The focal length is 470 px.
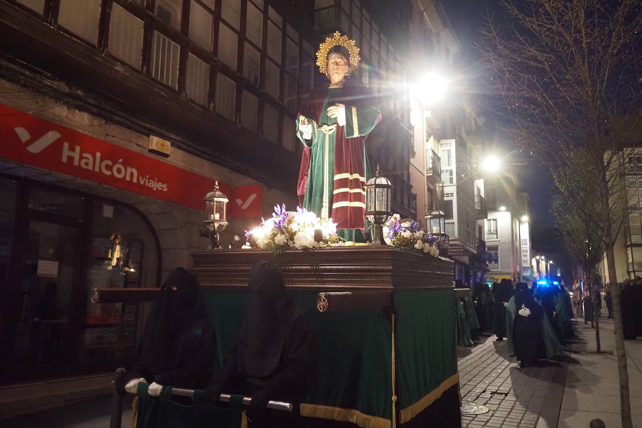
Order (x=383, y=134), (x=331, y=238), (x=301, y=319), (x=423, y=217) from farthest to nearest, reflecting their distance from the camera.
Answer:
(x=423, y=217) > (x=383, y=134) > (x=331, y=238) > (x=301, y=319)

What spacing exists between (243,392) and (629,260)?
40.1m

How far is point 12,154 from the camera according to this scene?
6.06 meters

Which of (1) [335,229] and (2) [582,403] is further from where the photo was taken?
(2) [582,403]

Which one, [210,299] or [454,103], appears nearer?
[210,299]

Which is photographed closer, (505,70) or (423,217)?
(505,70)

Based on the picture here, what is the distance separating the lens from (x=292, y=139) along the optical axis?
13.0 m

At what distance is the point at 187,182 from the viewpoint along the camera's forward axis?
29.9ft

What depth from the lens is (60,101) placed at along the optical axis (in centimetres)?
702

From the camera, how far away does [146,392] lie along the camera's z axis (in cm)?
342

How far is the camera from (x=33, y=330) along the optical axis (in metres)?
7.45

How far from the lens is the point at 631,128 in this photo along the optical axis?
699 cm

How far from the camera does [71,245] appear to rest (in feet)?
26.8

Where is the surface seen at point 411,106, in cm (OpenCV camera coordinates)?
(503, -596, 2588)

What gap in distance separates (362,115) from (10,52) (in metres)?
4.98

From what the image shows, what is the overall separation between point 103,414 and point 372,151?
546 inches

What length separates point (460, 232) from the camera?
31500 millimetres

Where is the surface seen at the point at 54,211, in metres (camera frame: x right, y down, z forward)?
(-4.48, -0.04, 7.84)

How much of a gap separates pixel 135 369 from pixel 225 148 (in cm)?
735

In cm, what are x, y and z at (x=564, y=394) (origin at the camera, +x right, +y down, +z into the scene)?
(434, 322, 830)

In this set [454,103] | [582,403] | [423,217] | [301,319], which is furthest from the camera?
[454,103]

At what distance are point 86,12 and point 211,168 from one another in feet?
12.4

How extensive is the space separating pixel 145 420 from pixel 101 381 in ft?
17.8
